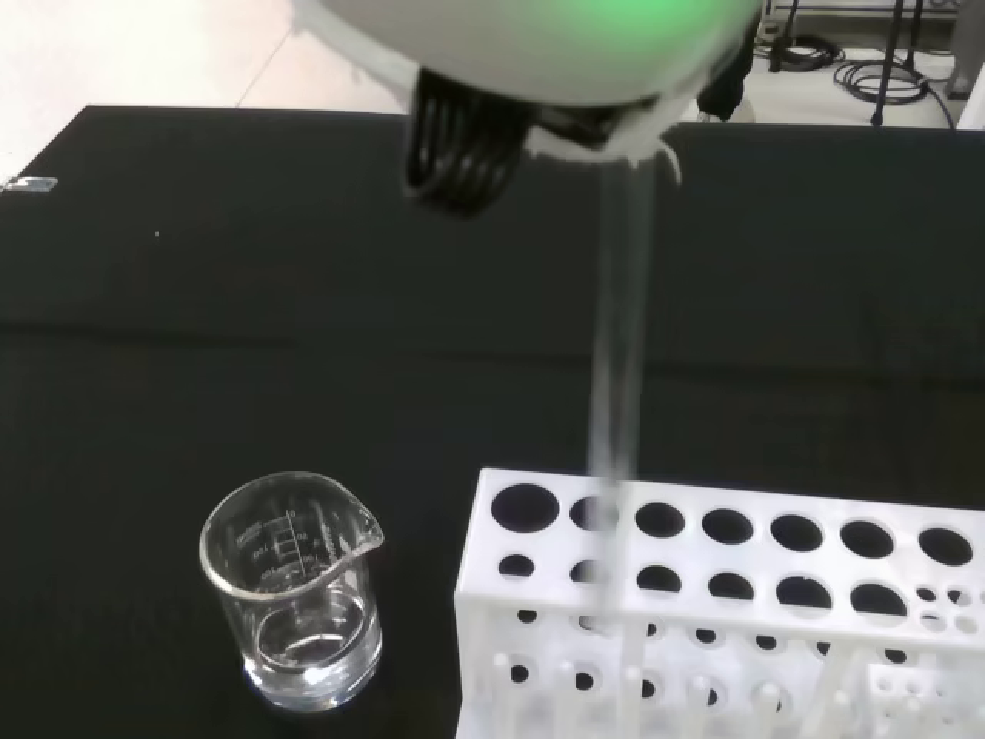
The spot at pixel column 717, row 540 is 2.9 in above the table.
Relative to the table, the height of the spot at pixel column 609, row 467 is 0.0 in.
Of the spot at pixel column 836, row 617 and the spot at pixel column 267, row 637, the spot at pixel column 836, row 617 is higher.
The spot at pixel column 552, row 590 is 3.5 in above the table.
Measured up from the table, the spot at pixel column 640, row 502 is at 3.5 in.
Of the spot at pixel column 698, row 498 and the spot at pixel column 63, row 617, the spot at pixel column 63, row 617 is lower.
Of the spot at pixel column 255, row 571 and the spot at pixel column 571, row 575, the spot at pixel column 571, row 575 is higher.
